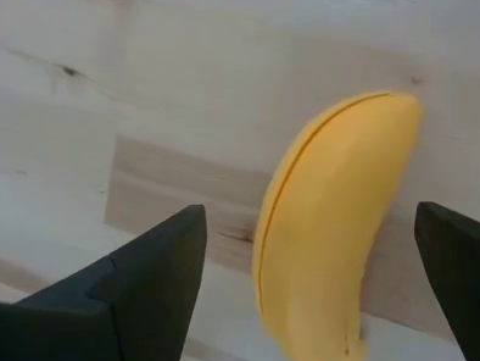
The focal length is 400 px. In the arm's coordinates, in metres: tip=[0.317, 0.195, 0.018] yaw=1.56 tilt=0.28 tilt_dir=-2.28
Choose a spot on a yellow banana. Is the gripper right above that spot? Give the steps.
Yellow banana: at (328, 227)
Where the gripper would land: (312, 215)
Gap right in the image ≈ 0.004 m
Gap up in the image ≈ -0.004 m
Image right, in the arm's axes = (cos(yaw), sin(yaw)) = (cos(1.56), sin(1.56)) = (0.011, 1.000)
Image up, in the arm's axes = (-sin(yaw), cos(yaw)) = (-1.000, 0.011)
Move = gap right × image right + gap up × image up = 0.004 × (0.011, 1.000) + (-0.004) × (-1.000, 0.011) = (0.004, 0.004) m
Target = tip + move = (0.317, 0.195) + (0.004, 0.004) = (0.321, 0.199) m
Length of the move = √(0.004² + 0.004²) = 0.006 m
Lined up (within 0.02 m)? 0.006 < 0.02, so yes
